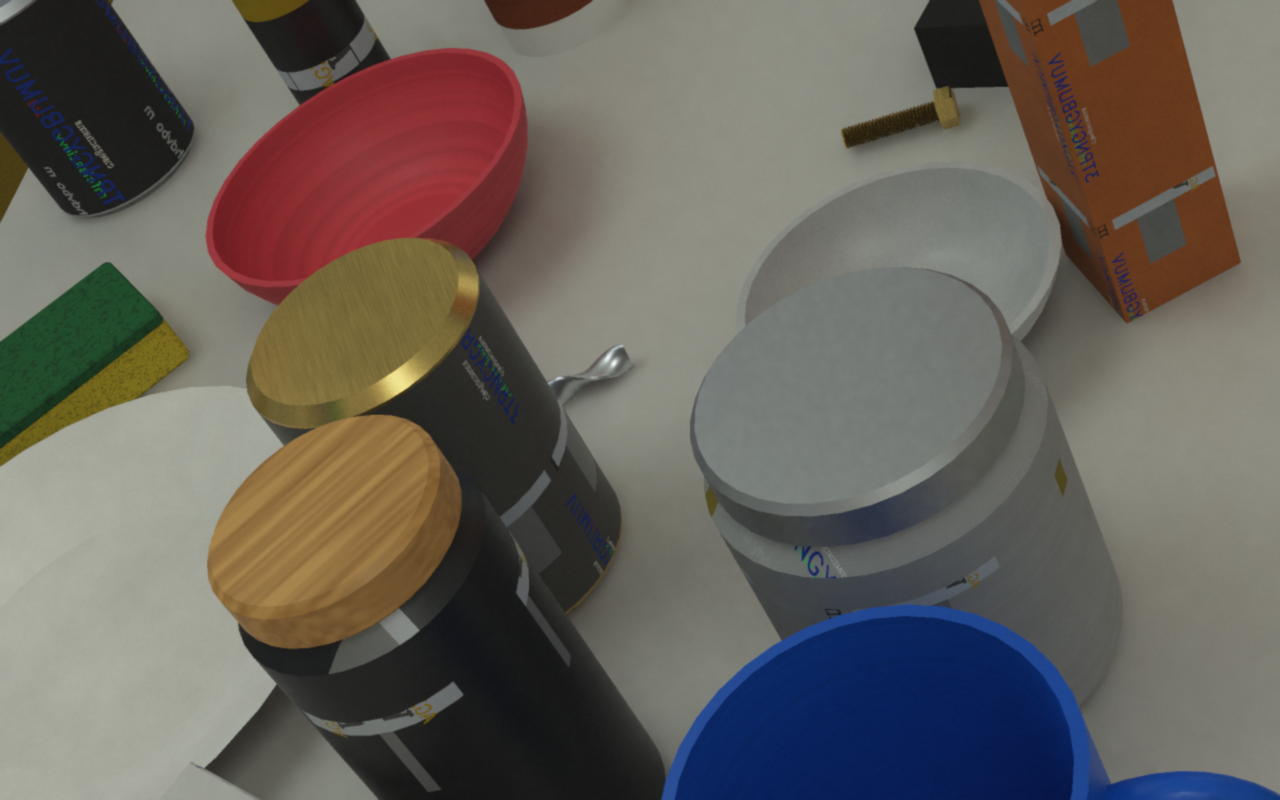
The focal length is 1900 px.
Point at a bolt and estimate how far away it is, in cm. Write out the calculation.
Position in the image: (906, 119)
Endpoints: (842, 137), (957, 104)
Size in pixels = sqrt((957 - 842)^2 + (137 - 104)^2) = 120 px
Actual size ≈ 4.2 cm
Depth = focal length * actual size / size in pixels = 1900 * 4.2 / 120 = 66.5 cm
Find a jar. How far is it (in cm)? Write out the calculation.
Position in the image: (903, 467)
Endpoints: (741, 570), (1069, 448)
Size in pixels = sqrt((1069 - 741)^2 + (570 - 448)^2) = 350 px
Actual size ≈ 8.3 cm
Depth = focal length * actual size / size in pixels = 1900 * 8.3 / 350 = 45.1 cm
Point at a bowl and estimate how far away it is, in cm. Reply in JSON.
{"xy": [374, 169], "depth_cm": 78.2}
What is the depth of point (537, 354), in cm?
67.5
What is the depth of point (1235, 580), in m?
0.49
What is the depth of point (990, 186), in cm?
60.1
